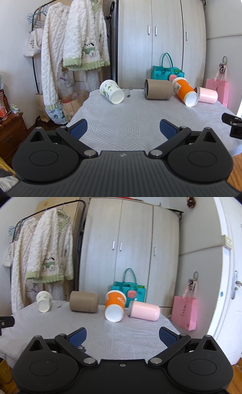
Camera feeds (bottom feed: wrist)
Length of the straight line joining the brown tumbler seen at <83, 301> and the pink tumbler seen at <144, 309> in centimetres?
22.1 cm.
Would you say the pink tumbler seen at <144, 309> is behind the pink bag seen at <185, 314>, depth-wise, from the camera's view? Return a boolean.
False
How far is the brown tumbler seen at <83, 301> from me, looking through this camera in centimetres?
38.8 cm.
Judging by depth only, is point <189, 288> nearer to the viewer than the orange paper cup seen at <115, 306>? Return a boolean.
False
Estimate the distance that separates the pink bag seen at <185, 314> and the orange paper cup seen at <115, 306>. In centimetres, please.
77.7 cm.
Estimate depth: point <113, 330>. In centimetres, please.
31.7 cm.
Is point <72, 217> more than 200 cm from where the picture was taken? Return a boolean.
False
